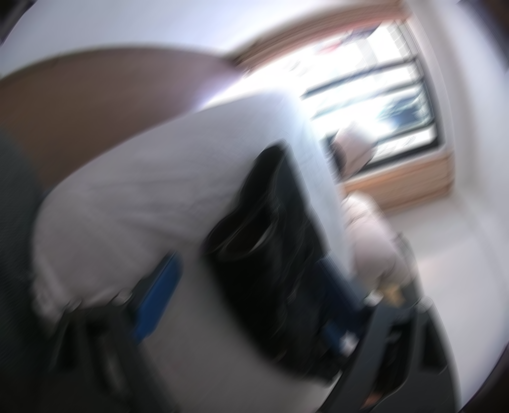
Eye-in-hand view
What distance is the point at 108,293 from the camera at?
8 centimeters or so.
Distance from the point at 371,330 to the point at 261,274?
Around 8 centimeters.
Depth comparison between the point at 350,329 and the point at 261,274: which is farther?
The point at 261,274 is further away.
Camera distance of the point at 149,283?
Close to 8 centimeters.
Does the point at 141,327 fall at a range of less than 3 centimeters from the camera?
no
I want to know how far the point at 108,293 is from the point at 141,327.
They're about 4 centimeters apart.
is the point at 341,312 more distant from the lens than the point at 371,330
yes
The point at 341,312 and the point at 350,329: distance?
They're about 1 centimeter apart.
